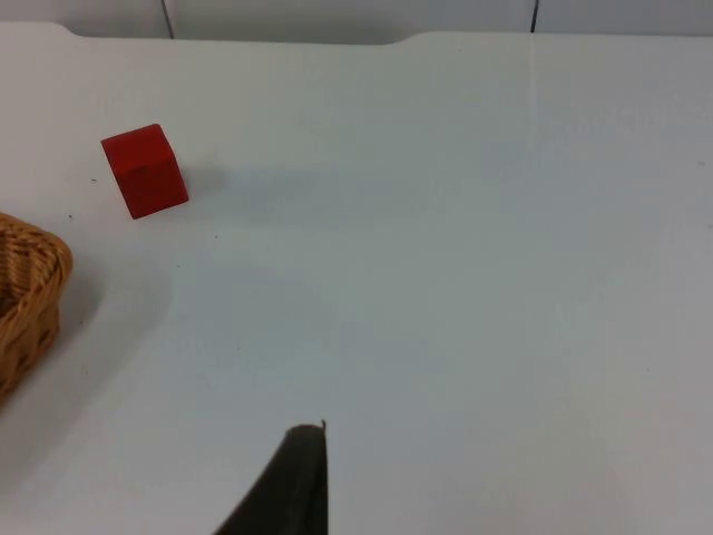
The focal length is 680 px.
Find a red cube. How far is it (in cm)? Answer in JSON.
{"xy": [143, 171], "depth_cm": 53.2}
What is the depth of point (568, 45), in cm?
69.9
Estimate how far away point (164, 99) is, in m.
0.670
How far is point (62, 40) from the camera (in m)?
0.750
